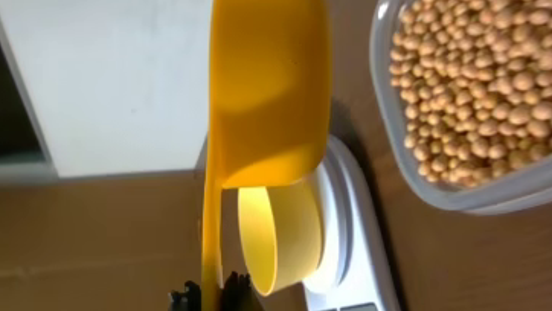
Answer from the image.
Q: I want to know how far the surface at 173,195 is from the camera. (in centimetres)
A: approx. 124.1 cm
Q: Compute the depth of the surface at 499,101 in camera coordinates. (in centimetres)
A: approx. 21.4 cm
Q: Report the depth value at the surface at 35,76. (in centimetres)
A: approx. 76.7 cm
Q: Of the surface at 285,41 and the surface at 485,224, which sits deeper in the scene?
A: the surface at 485,224
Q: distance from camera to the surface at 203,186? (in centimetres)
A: approx. 121.1 cm
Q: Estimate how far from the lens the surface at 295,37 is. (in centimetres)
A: approx. 9.7 cm
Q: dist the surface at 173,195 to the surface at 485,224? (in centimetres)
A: approx. 101.1 cm
